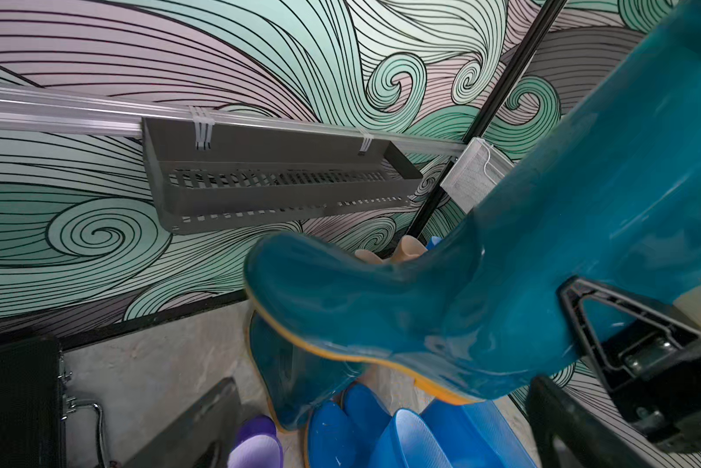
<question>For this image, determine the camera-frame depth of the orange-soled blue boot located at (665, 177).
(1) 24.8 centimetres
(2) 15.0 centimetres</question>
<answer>(2)</answer>
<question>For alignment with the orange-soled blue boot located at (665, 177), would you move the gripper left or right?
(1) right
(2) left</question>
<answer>(1)</answer>
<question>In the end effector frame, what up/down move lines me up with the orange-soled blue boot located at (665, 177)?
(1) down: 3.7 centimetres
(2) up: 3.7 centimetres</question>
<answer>(2)</answer>
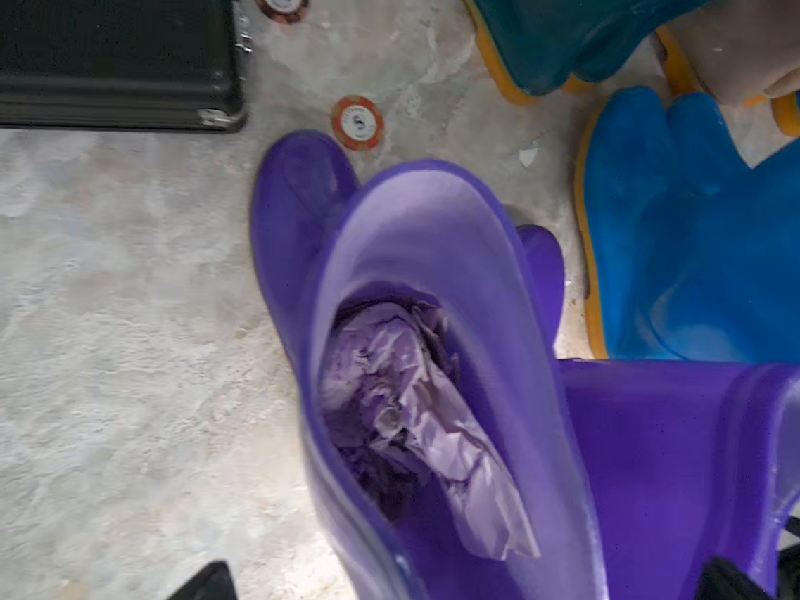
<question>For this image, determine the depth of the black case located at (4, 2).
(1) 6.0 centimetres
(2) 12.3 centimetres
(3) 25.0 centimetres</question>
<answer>(3)</answer>
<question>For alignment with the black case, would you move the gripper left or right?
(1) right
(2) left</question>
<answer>(2)</answer>
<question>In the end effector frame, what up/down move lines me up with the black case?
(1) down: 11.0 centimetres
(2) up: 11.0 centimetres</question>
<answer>(2)</answer>
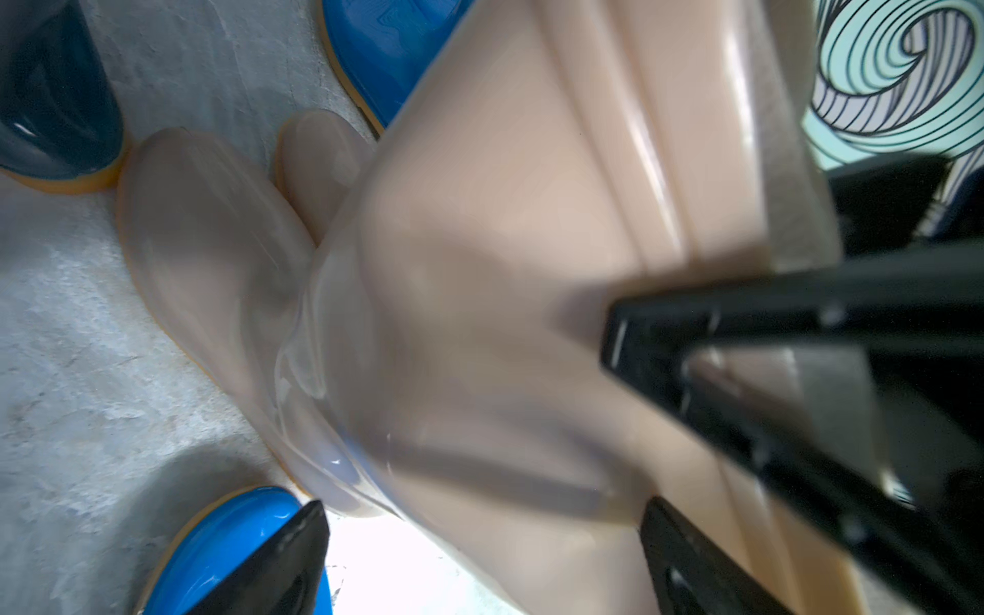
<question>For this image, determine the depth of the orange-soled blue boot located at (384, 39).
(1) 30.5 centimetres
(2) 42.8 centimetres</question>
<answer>(1)</answer>
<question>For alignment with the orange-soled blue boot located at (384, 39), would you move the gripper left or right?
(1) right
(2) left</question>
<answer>(2)</answer>
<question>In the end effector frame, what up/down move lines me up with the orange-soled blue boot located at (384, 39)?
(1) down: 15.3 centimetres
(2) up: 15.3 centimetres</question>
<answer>(2)</answer>
